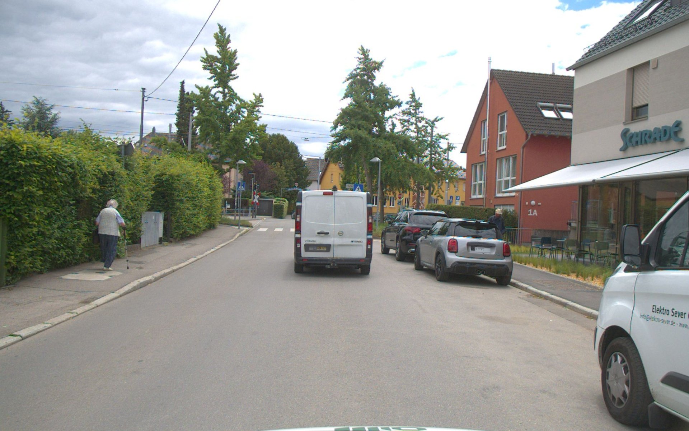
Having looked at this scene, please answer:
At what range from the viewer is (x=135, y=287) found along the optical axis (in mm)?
10969

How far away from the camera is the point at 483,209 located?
32080mm

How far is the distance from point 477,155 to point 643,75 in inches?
790

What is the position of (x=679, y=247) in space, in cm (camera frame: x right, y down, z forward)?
(244, 25, 430)

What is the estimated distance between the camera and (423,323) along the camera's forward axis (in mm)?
8029

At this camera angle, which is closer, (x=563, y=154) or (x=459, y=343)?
(x=459, y=343)

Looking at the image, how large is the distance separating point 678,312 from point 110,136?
14.8 meters

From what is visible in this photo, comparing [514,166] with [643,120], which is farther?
[514,166]

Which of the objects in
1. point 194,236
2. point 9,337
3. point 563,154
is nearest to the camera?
point 9,337

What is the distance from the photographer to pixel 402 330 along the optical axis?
756cm

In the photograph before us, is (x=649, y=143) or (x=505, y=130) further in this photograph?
(x=505, y=130)

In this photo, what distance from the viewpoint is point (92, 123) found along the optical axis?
15833mm

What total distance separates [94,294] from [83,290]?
0.42 metres

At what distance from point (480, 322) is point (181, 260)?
10509 mm

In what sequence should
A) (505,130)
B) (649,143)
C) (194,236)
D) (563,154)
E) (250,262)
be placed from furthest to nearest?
(505,130), (563,154), (194,236), (649,143), (250,262)

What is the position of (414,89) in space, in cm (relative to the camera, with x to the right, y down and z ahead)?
(590, -1076, 5329)

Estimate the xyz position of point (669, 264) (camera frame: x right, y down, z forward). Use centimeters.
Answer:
(236, 37, 428)

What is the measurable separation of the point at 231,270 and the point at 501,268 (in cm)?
653

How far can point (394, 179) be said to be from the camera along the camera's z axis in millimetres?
42177

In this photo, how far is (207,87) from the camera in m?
44.7

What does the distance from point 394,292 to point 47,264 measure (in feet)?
22.7

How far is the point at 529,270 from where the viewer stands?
52.5ft

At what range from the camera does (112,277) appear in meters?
11.7
